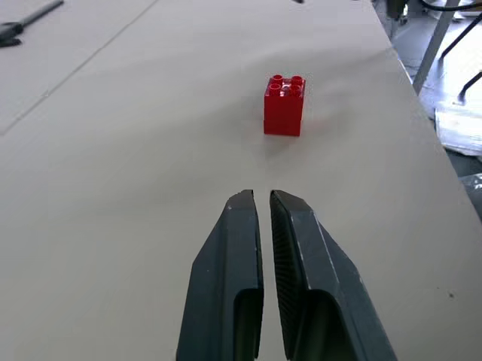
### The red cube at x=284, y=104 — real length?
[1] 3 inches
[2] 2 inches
2

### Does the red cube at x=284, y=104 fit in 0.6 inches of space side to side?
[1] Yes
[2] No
2

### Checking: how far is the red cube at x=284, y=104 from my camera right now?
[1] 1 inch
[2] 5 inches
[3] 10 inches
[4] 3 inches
3

